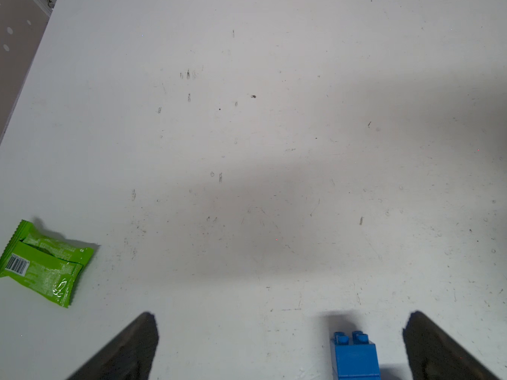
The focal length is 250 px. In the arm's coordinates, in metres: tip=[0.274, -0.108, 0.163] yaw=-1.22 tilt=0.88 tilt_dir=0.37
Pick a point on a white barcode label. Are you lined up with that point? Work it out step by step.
White barcode label: at (18, 264)
Spot straight below the gripper: (283, 309)
Offset right in the picture ~ -0.258 m
Offset up in the picture ~ 0.037 m
Picture right, in the arm's axes = (cos(yaw), sin(yaw)) = (cos(-1.22), sin(-1.22)) = (0.344, -0.939)
Picture up, in the arm's axes = (-sin(yaw), cos(yaw)) = (0.939, 0.344)
Move = offset right * picture right + offset up * picture up = -0.258 * (0.344, -0.939) + 0.037 * (0.939, 0.344) = (-0.054, 0.255) m
Target = tip + move = (0.274, -0.108) + (-0.054, 0.255) = (0.220, 0.147) m
Distance to move = sqrt((-0.054)**2 + 0.255**2) = 0.261 m
Lined up (within 0.02 m)? 0.261 >= 0.02, so no
